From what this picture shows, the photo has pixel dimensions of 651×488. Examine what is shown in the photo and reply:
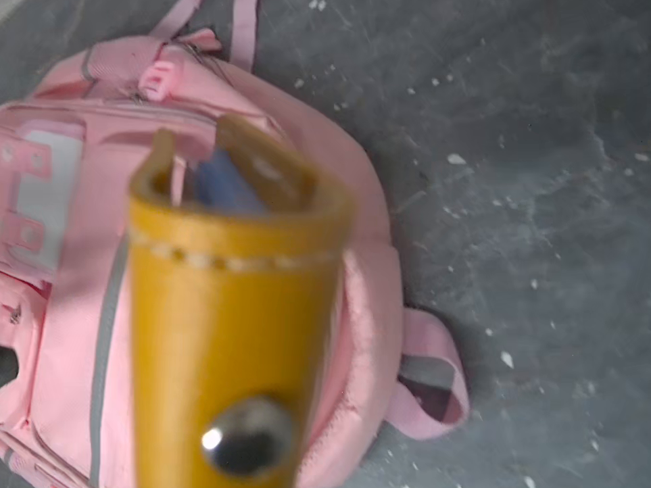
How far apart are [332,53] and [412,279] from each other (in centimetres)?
15.6

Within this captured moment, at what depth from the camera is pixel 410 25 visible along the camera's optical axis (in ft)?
1.034

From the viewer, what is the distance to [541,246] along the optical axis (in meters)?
0.271

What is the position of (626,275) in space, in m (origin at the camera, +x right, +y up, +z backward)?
(0.130, -0.015, -0.257)

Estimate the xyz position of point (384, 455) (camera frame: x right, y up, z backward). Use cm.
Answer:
(3.2, -11.9, -28.8)

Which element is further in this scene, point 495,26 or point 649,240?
point 495,26

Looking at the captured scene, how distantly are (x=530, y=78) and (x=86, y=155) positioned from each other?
0.926 ft

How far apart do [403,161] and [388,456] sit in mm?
166

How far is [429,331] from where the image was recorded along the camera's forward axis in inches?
11.26

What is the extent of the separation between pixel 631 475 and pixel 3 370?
0.306m

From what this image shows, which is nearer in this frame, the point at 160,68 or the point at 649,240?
the point at 649,240

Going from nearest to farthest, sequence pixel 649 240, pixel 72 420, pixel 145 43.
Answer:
pixel 649 240
pixel 72 420
pixel 145 43

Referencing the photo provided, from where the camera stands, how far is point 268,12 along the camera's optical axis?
1.202 feet

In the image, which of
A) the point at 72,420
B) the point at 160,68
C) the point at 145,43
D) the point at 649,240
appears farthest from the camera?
the point at 145,43

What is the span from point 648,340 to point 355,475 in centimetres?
15.7

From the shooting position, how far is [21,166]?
33.0cm

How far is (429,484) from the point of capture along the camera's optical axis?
0.277 m

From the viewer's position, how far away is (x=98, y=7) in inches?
18.65

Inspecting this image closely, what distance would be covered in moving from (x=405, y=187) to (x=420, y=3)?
10.7 cm

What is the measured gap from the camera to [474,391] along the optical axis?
0.274m

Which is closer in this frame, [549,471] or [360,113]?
[549,471]

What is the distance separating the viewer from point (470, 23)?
300mm

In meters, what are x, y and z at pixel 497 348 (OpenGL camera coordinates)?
(0.084, -0.052, -0.273)
